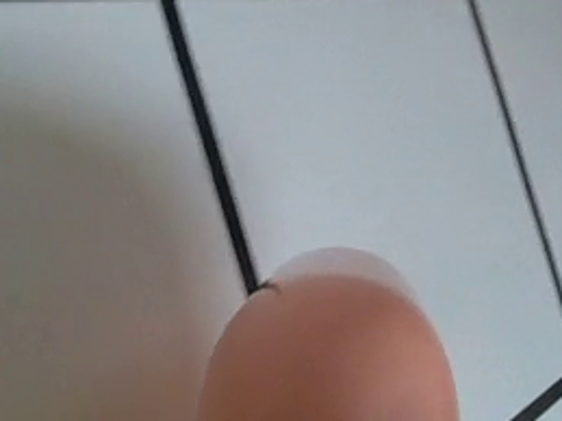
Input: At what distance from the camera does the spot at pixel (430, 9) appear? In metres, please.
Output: 0.198
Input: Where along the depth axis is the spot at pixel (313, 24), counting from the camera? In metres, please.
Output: 0.166
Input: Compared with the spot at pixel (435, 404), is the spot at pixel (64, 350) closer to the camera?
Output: no
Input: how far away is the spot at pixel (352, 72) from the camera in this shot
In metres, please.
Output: 0.171
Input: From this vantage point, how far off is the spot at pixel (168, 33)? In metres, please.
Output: 0.139
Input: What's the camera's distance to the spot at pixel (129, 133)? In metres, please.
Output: 0.129
